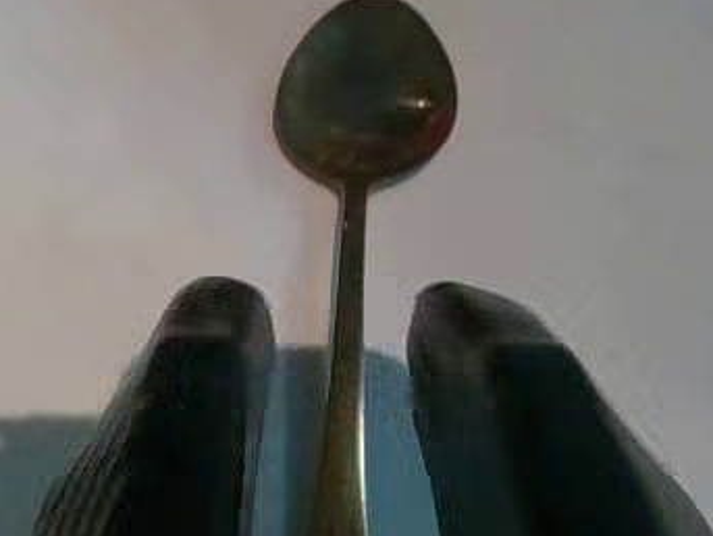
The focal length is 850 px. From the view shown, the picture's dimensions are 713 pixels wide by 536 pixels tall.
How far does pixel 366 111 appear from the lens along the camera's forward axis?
18.8 cm

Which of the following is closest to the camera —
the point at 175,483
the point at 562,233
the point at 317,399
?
the point at 175,483

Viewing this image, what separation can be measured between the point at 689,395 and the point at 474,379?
0.089 m

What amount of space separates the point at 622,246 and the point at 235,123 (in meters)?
0.092

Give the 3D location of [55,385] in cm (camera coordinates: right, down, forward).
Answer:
(-5.8, 2.3, 15.8)

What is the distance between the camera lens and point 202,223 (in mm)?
182

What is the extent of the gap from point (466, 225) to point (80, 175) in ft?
0.296

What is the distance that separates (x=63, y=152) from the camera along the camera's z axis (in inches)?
7.87

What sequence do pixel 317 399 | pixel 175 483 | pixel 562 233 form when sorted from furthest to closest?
pixel 562 233, pixel 317 399, pixel 175 483

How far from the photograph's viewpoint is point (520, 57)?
0.219 metres

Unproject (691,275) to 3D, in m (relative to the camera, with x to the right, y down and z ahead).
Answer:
(0.066, 0.001, 0.175)

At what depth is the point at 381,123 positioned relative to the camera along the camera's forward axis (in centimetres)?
18.6

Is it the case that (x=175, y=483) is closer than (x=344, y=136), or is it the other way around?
(x=175, y=483)

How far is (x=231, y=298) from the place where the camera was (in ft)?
0.320

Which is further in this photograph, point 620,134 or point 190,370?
point 620,134

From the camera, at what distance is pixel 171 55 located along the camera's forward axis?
223 millimetres

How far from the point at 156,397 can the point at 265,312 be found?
3.5 centimetres

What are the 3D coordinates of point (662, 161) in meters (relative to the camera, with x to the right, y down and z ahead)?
(0.068, -0.024, 0.195)

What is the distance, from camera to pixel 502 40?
0.224m

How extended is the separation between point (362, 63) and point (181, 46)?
0.192ft

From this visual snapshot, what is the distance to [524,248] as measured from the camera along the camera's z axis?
177 mm
